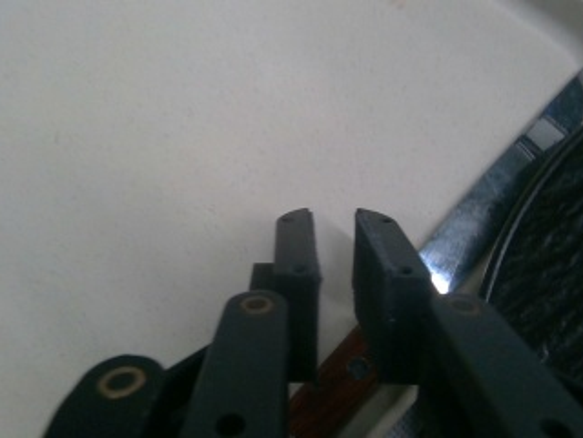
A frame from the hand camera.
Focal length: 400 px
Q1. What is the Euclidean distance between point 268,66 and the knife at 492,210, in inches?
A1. ~3.4 inches

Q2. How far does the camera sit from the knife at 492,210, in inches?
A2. ~4.7 inches

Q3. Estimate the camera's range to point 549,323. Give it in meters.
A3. ~0.097 meters

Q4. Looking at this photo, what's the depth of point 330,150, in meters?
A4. ~0.129 meters

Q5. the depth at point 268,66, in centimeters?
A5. ~13.7 centimeters

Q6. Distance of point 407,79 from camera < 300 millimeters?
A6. yes

